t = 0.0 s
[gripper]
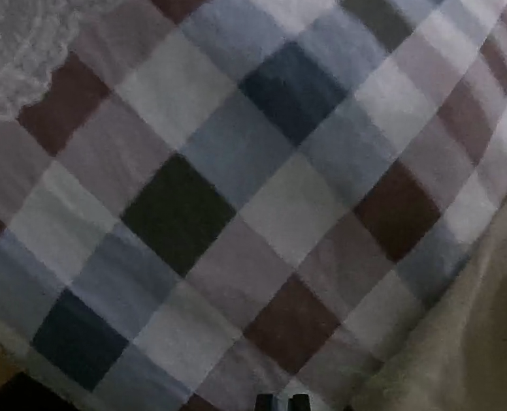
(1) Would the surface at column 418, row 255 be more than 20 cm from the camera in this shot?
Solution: Nope.
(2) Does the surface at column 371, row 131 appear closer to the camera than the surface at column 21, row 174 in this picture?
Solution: Nope.
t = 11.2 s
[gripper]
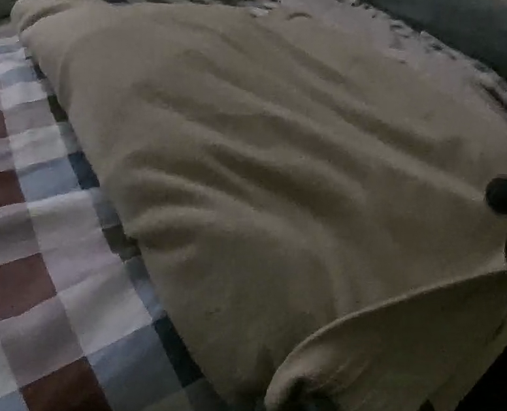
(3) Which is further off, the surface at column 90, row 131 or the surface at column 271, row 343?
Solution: surface at column 90, row 131
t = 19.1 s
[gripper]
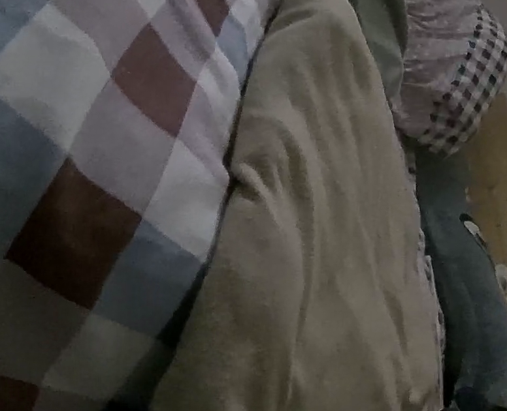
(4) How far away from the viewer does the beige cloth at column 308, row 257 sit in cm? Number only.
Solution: 14.2
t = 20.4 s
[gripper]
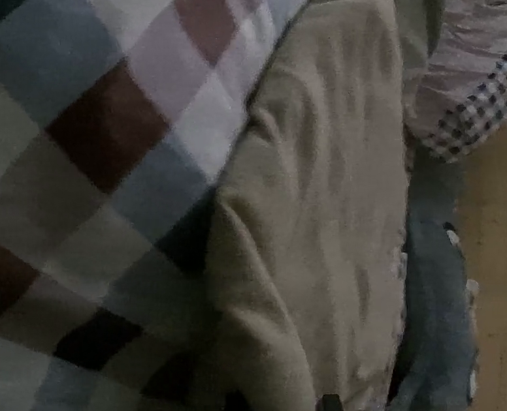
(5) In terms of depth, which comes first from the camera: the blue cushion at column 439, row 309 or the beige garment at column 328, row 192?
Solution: beige garment
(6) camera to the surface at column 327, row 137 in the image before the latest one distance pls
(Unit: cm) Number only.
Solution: 17.1
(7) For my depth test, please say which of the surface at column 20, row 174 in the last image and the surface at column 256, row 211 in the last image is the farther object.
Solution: surface at column 256, row 211 in the last image
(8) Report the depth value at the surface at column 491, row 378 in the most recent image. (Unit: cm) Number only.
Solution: 89.4
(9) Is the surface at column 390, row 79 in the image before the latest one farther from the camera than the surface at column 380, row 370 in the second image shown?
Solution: Yep.
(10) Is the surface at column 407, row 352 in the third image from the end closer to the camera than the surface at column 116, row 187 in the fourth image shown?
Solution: Nope.
